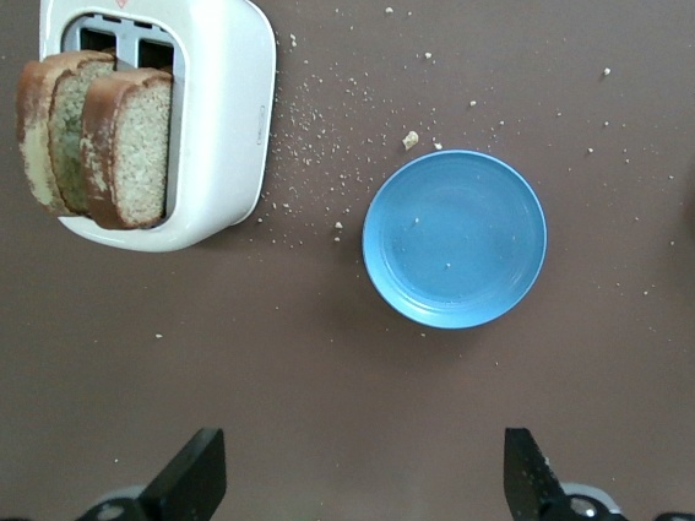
**The distance from the gripper fingertips to the slice @ <129, 103> is what?**
It measures 10.1 in.

**Along the approach direction, how far is the blue plate @ <456, 234> past the fingertips?**
14.5 in forward.

**From the jaws, how far left or right is the blue plate @ <456, 234>?**
3.0 in to the right to line up with the blue plate @ <456, 234>.

**In the gripper's own frame, what's the up/down move from the current aim to the blue plate @ <456, 234>?**
Nudge it 2.2 in up.

